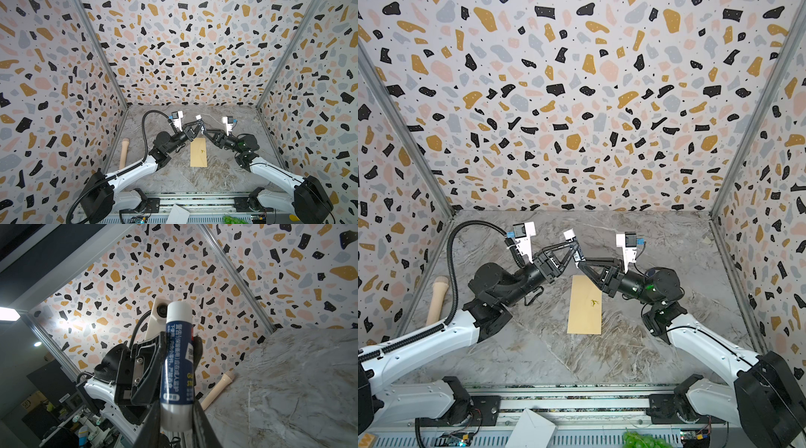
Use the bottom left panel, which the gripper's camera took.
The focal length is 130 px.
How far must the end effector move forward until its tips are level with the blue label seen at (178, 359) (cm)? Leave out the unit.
1.3
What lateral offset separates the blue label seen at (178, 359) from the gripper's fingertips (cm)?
right 0.3
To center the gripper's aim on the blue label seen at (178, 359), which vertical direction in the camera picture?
up
